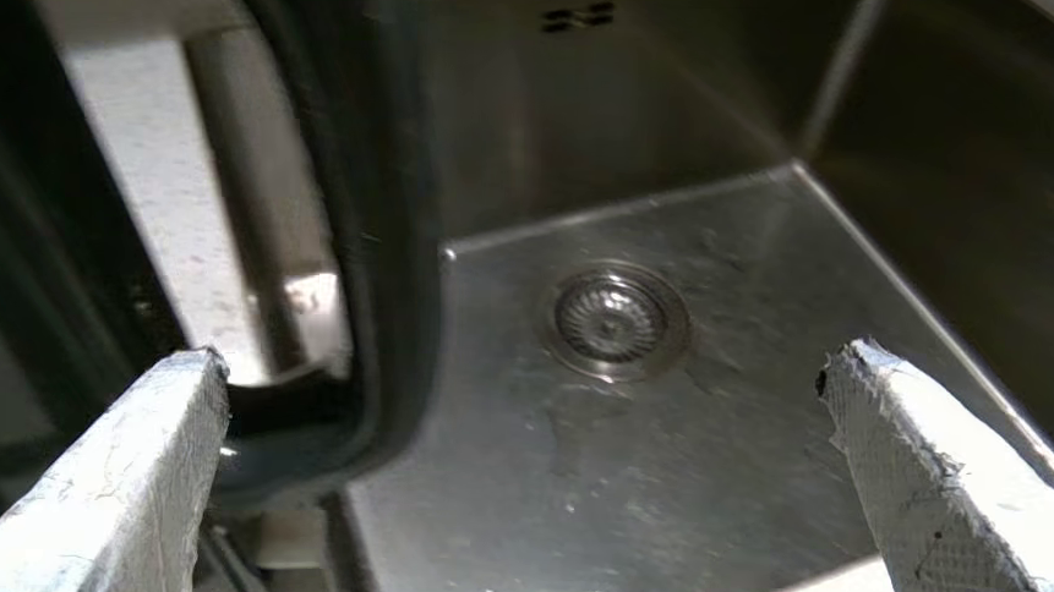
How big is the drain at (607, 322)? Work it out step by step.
Real size: about 11.3 cm
Opposite edges: (541, 322), (687, 322)
Size in pixels = 687 - 541 = 146 px
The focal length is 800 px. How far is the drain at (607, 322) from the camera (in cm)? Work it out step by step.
Distance from the camera = focal length * real size / size in pixels = 800 * 11.3 / 146 = 61.9 cm
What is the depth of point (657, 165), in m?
0.656
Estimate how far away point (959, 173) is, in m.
0.566
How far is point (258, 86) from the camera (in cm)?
47.6
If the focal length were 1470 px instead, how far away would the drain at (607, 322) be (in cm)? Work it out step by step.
Distance from the camera = focal length * real size / size in pixels = 1470 * 11.3 / 146 = 113.8 cm
